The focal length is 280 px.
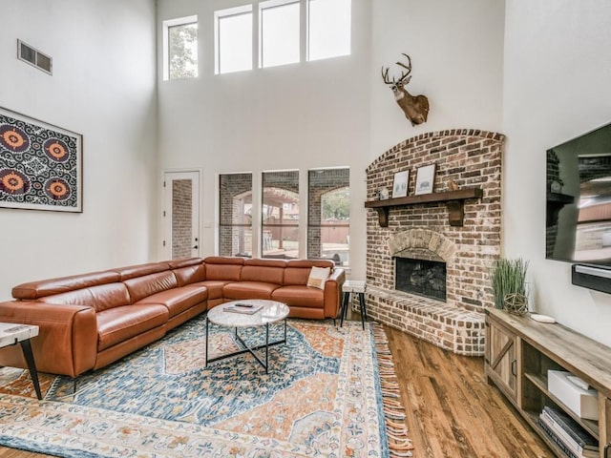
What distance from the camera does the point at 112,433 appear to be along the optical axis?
1678 mm

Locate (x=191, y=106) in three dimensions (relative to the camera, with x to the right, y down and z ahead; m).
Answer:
(-2.15, -2.31, 5.26)

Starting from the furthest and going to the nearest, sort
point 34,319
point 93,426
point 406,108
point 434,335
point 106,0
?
point 106,0, point 406,108, point 434,335, point 34,319, point 93,426

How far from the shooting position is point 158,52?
17.6ft

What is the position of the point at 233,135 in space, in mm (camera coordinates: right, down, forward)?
(-1316, -1717, 5094)

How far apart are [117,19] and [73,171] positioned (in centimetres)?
269

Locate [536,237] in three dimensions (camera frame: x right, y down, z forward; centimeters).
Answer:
(203, 7, 246)

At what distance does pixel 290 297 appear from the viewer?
365 centimetres

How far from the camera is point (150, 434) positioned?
1670 mm

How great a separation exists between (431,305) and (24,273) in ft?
15.8

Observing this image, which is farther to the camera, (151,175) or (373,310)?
(151,175)

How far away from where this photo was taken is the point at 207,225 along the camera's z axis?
5.22 metres

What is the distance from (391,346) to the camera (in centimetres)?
298

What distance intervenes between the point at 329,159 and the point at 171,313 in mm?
3221

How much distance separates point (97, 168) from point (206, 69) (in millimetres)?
2639

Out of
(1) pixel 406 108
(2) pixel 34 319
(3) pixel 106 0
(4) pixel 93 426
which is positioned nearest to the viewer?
(4) pixel 93 426

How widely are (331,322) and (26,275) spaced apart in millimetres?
3701

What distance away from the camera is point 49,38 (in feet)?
11.5

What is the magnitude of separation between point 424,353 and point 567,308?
127 centimetres

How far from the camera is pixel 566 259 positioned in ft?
6.15

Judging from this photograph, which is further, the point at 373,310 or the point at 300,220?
the point at 300,220

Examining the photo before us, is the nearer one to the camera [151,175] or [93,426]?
[93,426]

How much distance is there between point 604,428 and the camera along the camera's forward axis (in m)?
1.21
